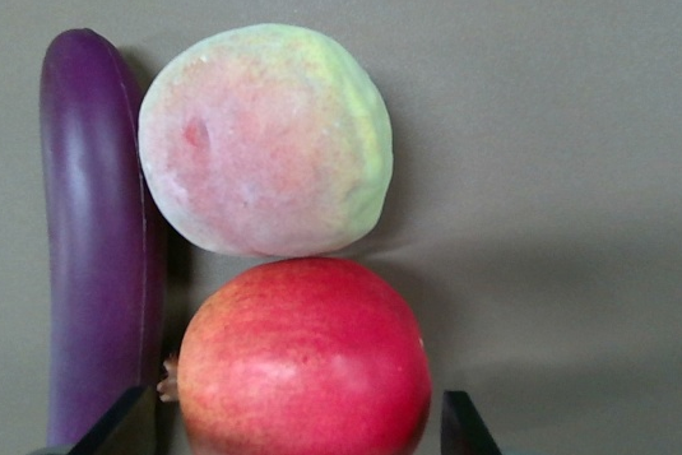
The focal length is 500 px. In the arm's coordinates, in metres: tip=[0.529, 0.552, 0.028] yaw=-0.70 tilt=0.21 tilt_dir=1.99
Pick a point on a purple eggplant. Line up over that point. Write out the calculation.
Purple eggplant: at (96, 272)
Spot straight below the gripper: (302, 400)
Error right in the picture ≈ -0.074 m
Error up in the picture ≈ 0.043 m
Picture right, in the arm's axes = (cos(yaw), sin(yaw)) = (cos(-0.70), sin(-0.70)) = (0.765, -0.644)
Picture up, in the arm's axes = (-sin(yaw), cos(yaw)) = (0.644, 0.765)
Move = error right · picture right + error up · picture up = -0.074 · (0.765, -0.644) + 0.043 · (0.644, 0.765) = (-0.029, 0.081) m
New position = tip + move = (0.529, 0.552) + (-0.029, 0.081) = (0.500, 0.633) m
Distance to move = √((-0.029)² + 0.081²) = 0.086 m
Lined up already (within 0.02 m)? 0.086 ≥ 0.02, so no
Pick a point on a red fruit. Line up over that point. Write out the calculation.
Red fruit: at (300, 379)
Spot straight below the gripper: (302, 400)
Error right in the picture ≈ 0.008 m
Error up in the picture ≈ 0.020 m
Picture right, in the arm's axes = (cos(yaw), sin(yaw)) = (cos(-0.70), sin(-0.70)) = (0.765, -0.644)
Picture up, in the arm's axes = (-sin(yaw), cos(yaw)) = (0.644, 0.765)
Move = error right · picture right + error up · picture up = 0.008 · (0.765, -0.644) + 0.020 · (0.644, 0.765) = (0.019, 0.010) m
New position = tip + move = (0.529, 0.552) + (0.019, 0.010) = (0.548, 0.562) m
Distance to move = √(0.019² + 0.010²) = 0.021 m
Lined up already (within 0.02 m)? 0.021 ≥ 0.02, so no
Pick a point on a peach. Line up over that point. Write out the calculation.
Peach: at (261, 143)
Spot straight below the gripper: (302, 400)
Error right in the picture ≈ -0.001 m
Error up in the picture ≈ 0.080 m
Picture right, in the arm's axes = (cos(yaw), sin(yaw)) = (cos(-0.70), sin(-0.70)) = (0.765, -0.644)
Picture up, in the arm's axes = (-sin(yaw), cos(yaw)) = (0.644, 0.765)
Move = error right · picture right + error up · picture up = -0.001 · (0.765, -0.644) + 0.080 · (0.644, 0.765) = (0.051, 0.062) m
New position = tip + move = (0.529, 0.552) + (0.051, 0.062) = (0.580, 0.614) m
Distance to move = √(0.051² + 0.062²) = 0.080 m
Lined up already (within 0.02 m)? 0.080 ≥ 0.02, so no
